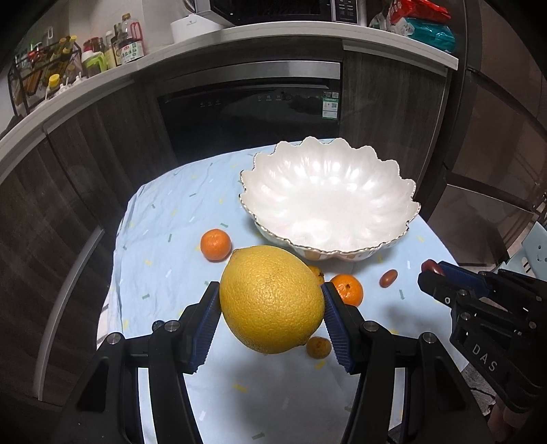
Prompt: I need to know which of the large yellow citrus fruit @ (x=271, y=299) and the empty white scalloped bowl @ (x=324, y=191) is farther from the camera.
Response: The empty white scalloped bowl

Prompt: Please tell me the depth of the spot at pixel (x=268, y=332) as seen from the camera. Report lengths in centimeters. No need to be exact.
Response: ~9 centimeters

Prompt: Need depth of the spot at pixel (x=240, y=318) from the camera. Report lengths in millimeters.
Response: ~93 millimeters

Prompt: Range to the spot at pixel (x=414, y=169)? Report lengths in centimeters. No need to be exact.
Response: ~57 centimeters

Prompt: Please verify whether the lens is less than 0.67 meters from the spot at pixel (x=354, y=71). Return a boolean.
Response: True

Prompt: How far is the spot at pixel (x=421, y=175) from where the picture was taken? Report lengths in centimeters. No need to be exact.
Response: ~58 centimeters

